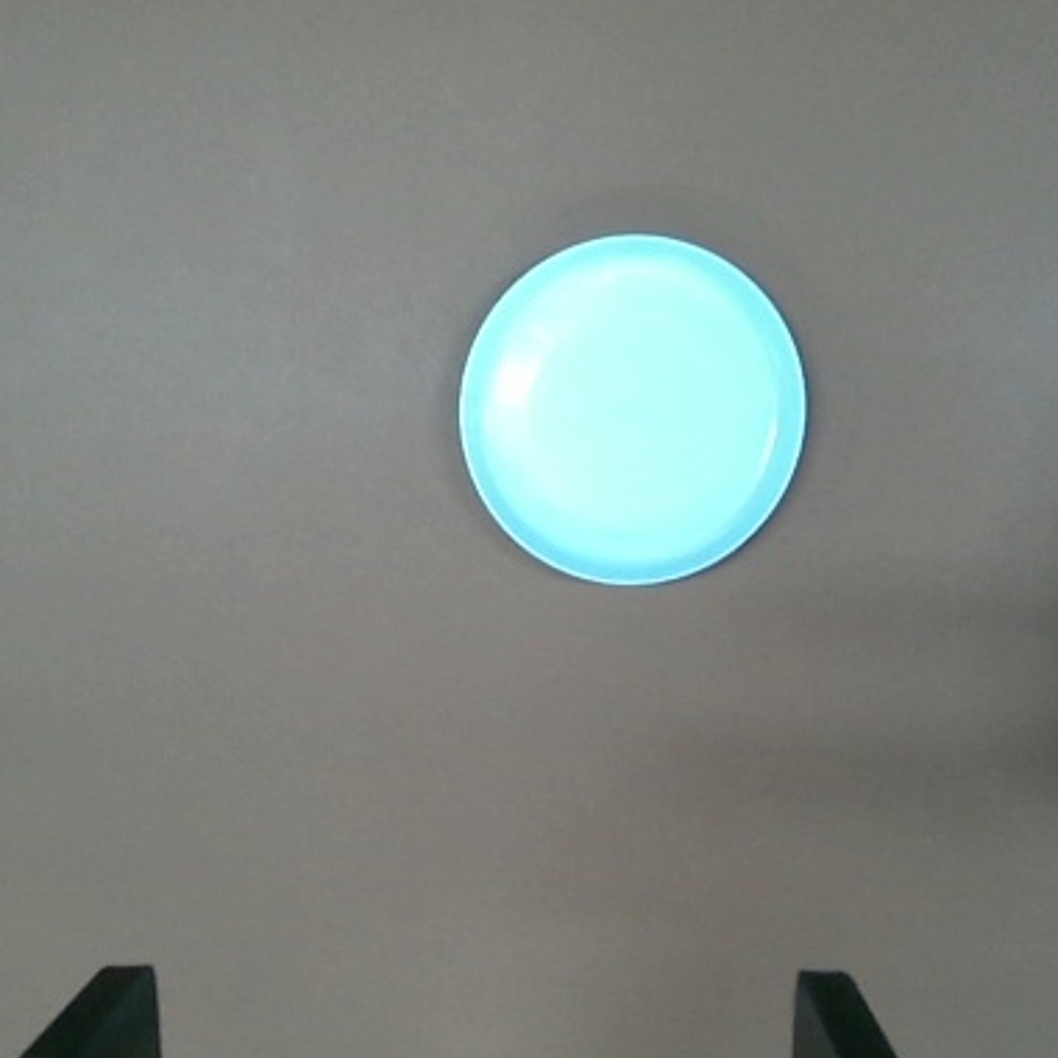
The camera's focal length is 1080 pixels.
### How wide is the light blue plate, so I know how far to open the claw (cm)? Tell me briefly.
The light blue plate is roughly 18.5 centimetres across.

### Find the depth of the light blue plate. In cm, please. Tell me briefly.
Relative to the camera, the light blue plate sits at a depth of 59.1 centimetres.

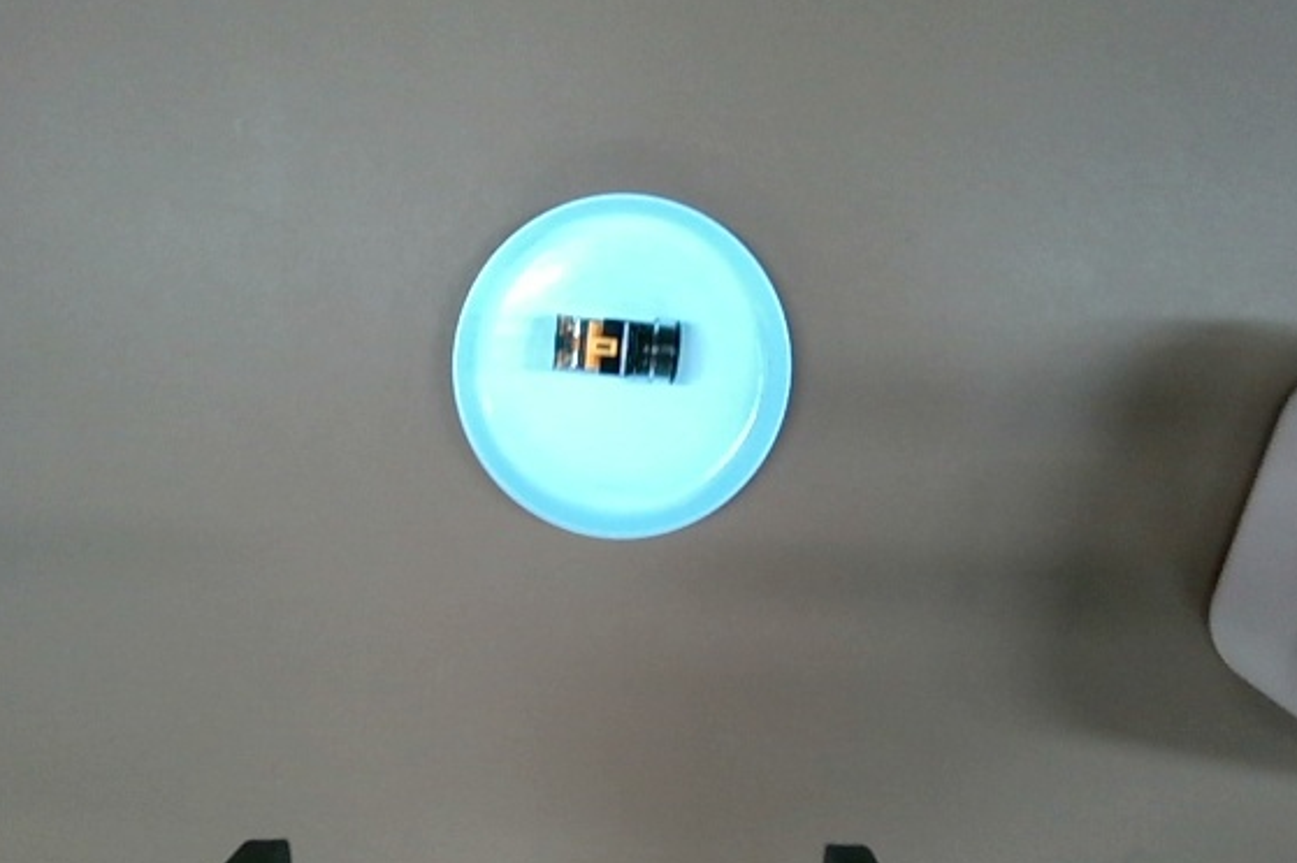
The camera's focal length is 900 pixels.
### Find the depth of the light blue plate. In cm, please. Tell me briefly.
Relative to the camera, the light blue plate sits at a depth of 52.0 centimetres.

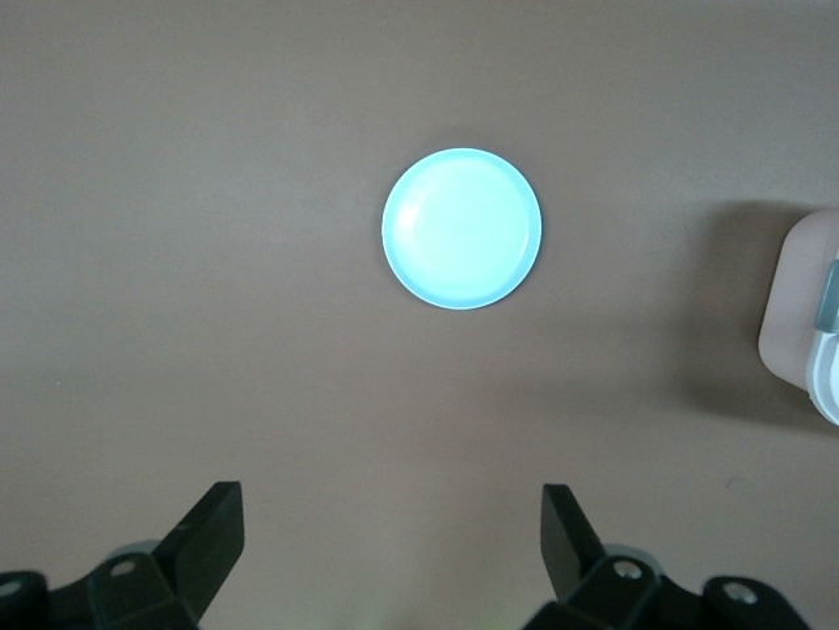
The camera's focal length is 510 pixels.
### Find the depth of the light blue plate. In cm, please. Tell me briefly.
Relative to the camera, the light blue plate sits at a depth of 60.4 centimetres.

